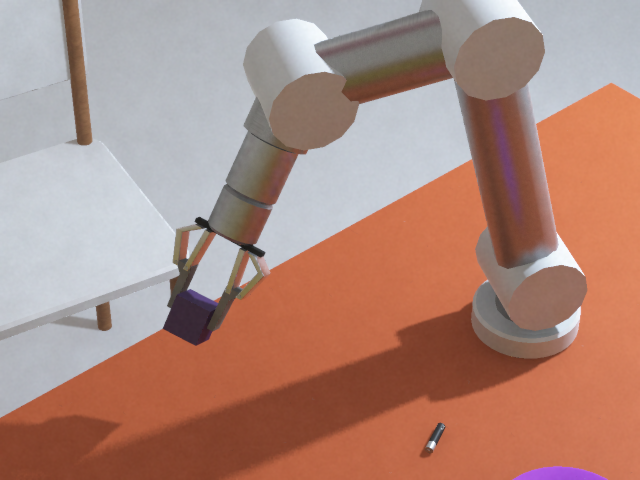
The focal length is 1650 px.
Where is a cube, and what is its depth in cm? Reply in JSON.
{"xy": [190, 317], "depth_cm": 194.5}
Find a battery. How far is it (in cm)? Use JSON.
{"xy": [435, 438], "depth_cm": 197.4}
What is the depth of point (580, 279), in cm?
204.1
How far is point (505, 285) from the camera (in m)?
2.039
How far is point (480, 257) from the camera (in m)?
2.102
